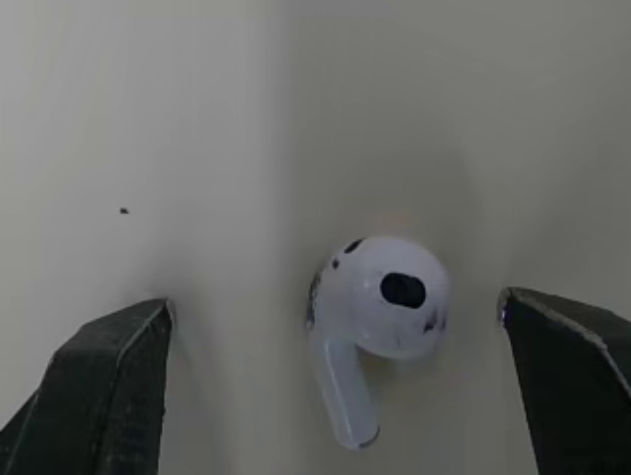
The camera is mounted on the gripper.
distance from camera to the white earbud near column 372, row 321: 9.6 centimetres.
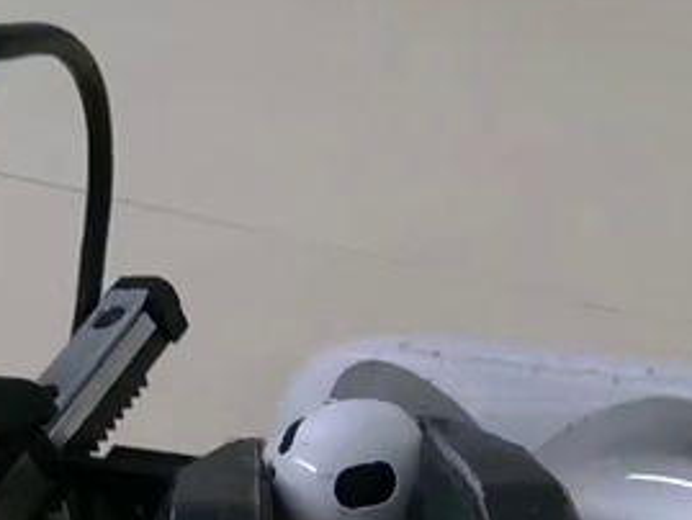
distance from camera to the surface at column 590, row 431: 9.8 centimetres.
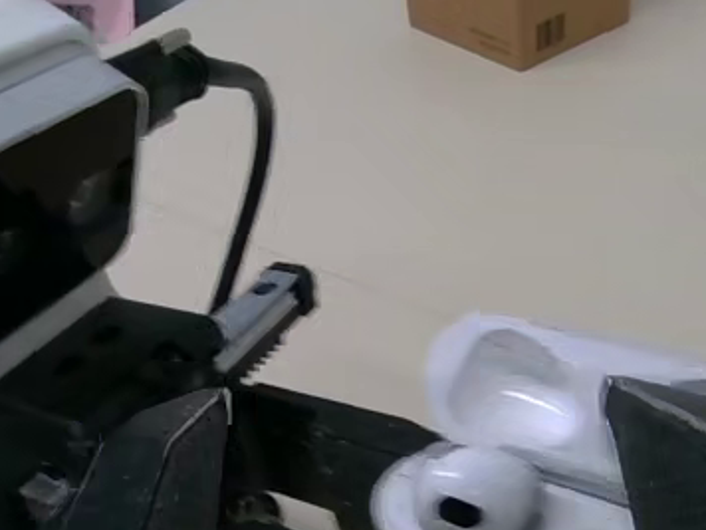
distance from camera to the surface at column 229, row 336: 15.6 centimetres.
